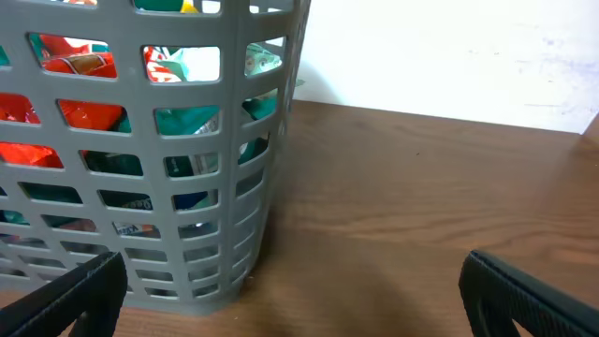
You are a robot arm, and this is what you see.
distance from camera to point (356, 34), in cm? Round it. 54 centimeters from the camera.
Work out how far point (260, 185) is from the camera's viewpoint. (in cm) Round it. Close to 17 centimeters.
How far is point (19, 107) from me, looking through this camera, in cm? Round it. 13 centimeters, roughly.
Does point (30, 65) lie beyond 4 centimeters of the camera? Yes.
